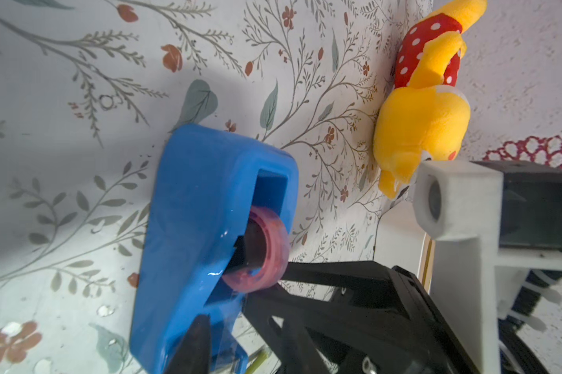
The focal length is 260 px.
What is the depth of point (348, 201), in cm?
29.7
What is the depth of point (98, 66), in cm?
10.7
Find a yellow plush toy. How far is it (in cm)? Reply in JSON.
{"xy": [423, 118], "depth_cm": 25.6}
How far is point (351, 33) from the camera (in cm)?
24.5
